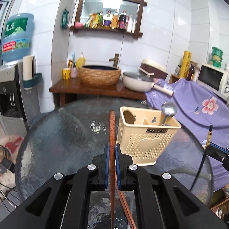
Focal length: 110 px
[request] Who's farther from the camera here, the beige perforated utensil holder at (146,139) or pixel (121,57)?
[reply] pixel (121,57)
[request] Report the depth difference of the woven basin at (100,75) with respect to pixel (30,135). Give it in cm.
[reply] 45.3
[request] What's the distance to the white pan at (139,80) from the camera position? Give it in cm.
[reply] 79.0
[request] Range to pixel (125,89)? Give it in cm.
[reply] 89.6
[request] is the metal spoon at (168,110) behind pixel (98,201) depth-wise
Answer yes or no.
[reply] yes
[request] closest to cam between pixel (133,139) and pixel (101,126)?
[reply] pixel (133,139)
